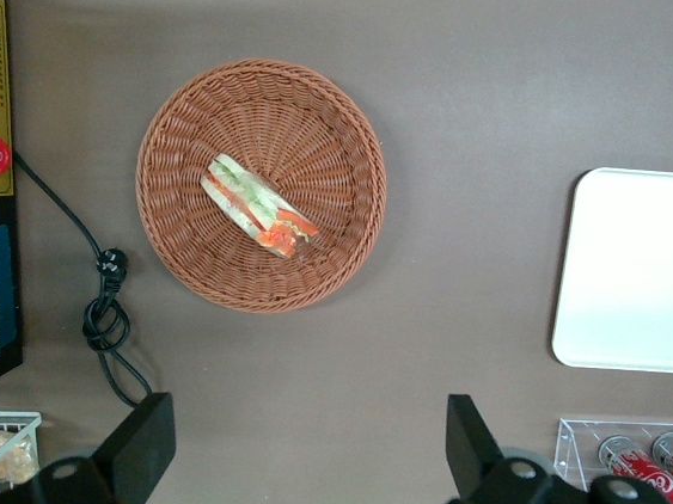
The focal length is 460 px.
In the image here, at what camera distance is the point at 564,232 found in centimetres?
58.8

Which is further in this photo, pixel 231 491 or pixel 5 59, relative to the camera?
pixel 231 491

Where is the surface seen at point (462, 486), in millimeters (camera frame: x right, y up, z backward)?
(34, -64, -125)

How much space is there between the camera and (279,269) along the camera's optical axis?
1.955ft

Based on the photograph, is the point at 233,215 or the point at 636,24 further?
the point at 636,24

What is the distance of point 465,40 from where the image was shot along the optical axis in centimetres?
55.4

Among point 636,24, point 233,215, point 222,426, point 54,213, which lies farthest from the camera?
point 222,426

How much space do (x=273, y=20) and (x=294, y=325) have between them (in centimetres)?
38.3

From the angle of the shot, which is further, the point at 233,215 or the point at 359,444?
the point at 359,444

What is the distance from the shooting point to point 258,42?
0.562m

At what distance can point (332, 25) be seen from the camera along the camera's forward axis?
0.556 m

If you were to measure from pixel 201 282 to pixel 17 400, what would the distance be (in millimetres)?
342

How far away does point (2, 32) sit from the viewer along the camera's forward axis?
556 mm

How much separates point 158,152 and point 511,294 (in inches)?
18.73

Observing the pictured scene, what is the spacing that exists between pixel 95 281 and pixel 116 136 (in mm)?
192

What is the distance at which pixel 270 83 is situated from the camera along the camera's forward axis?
1.757 ft

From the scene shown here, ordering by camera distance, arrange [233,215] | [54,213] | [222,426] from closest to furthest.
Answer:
[233,215] → [54,213] → [222,426]

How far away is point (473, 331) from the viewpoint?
61.6 cm

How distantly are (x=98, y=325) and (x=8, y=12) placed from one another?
1.311ft

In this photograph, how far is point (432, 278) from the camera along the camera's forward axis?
60.5 centimetres

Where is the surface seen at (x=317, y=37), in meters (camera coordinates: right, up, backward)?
(-0.023, 0.259, -0.559)

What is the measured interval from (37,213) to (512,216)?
0.614m

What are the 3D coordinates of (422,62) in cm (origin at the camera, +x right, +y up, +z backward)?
(10.5, 23.1, -56.0)
